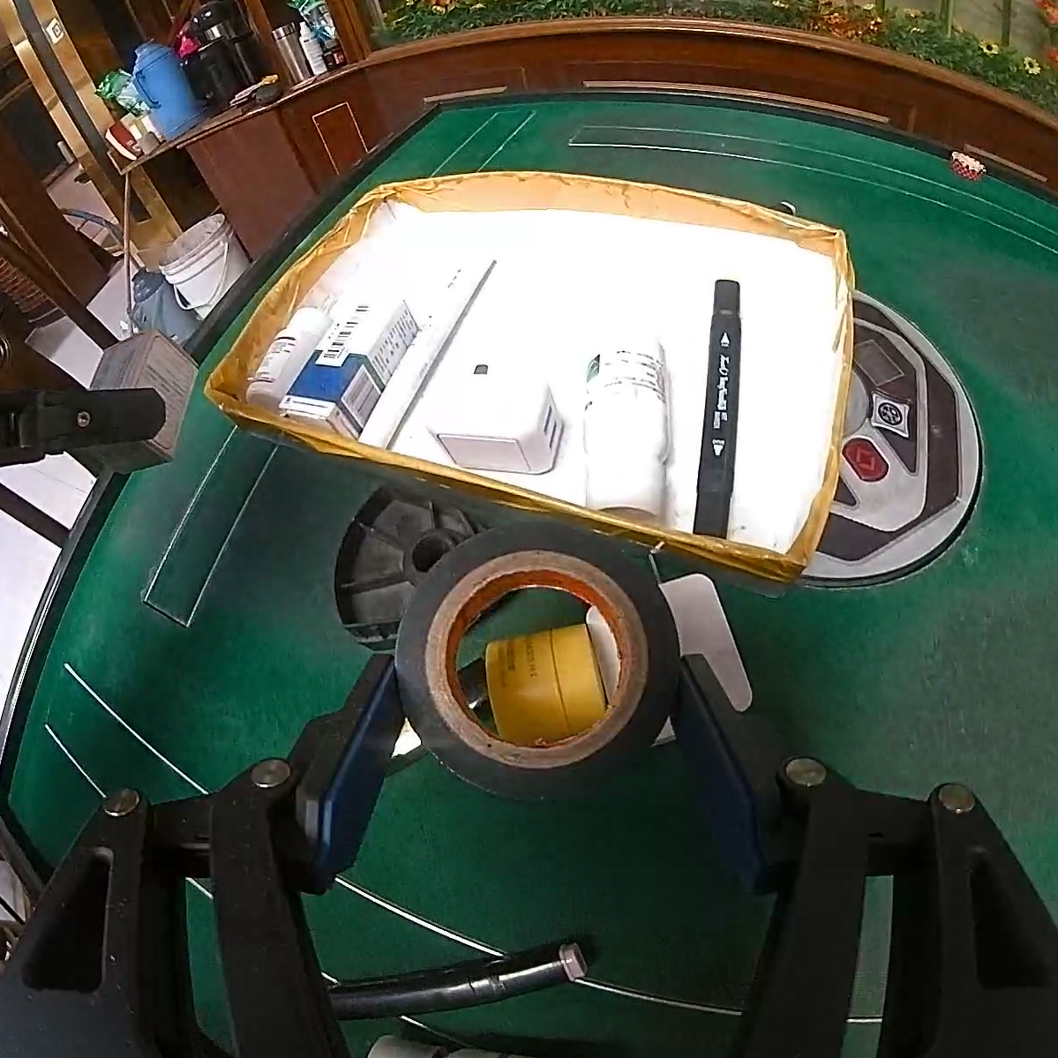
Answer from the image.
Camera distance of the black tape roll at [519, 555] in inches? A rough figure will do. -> 5 inches.
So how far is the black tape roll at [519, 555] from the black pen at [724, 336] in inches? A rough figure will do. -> 6 inches.
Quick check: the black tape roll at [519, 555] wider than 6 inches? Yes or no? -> No.
